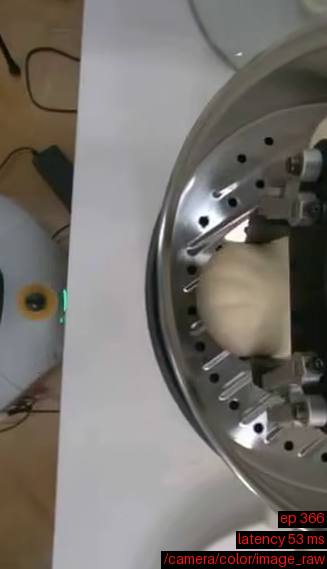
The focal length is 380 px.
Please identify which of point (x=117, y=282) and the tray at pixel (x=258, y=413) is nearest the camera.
The tray at pixel (x=258, y=413).
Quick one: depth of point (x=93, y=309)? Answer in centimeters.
About 39.7 cm.
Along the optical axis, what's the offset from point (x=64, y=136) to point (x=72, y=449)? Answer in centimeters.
About -81.9 cm.
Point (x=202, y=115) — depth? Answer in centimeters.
About 20.3 cm.
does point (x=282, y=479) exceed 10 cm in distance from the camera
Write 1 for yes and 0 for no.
1
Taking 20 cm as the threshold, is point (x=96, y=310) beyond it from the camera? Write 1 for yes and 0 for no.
1
